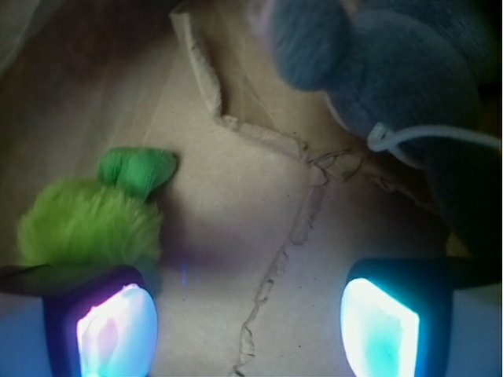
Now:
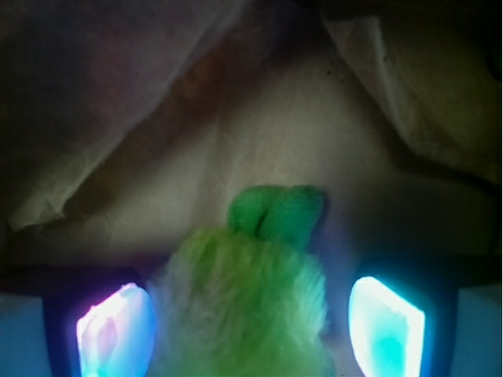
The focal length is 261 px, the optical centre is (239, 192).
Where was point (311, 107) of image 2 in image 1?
[180, 85]
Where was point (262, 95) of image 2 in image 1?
[143, 71]
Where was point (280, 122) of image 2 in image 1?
[154, 96]
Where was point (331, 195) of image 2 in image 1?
[186, 159]
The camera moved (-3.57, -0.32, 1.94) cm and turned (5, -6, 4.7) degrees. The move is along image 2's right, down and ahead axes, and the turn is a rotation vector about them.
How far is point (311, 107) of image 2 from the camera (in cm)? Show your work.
In image 1: (180, 85)
Lens distortion: small
With the camera's turn undone = (180, 85) rotated by (-5, 6, -4.7) degrees = (202, 116)
Disparity in x = 202 - 311 = -109 px
Pixels from centre = 202 - 239 = -37 px
Depth = (focal length · move right - pixels from centre · move ahead) / disparity = (261 · (-3.57) - (-37) · 1.94) / (-109) = (-931.77 - (-71.78)) / (-109) = -859.99 / (-109) = 7.9 cm
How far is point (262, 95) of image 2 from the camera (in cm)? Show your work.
In image 1: (143, 71)
Lens distortion: small
With the camera's turn undone = (143, 71) rotated by (-5, 6, -4.7) degrees = (168, 108)
Disparity in x = 168 - 262 = -94 px
Pixels from centre = 168 - 239 = -71 px
Depth = (focal length · move right - pixels from centre · move ahead) / disparity = (261 · (-3.57) - (-71) · 1.94) / (-94) = (-931.77 - (-137.74)) / (-94) = -794.03 / (-94) = 8.4 cm
